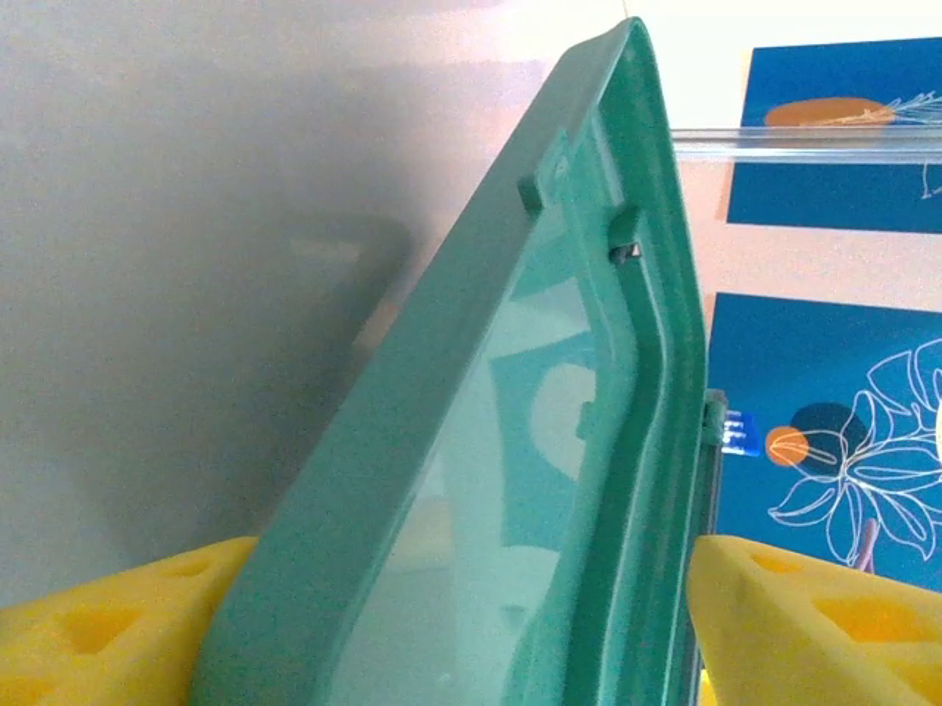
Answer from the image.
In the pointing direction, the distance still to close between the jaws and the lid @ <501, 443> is 5.6cm.
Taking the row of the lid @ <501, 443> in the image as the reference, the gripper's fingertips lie below it.
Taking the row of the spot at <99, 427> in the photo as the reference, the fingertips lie below it.
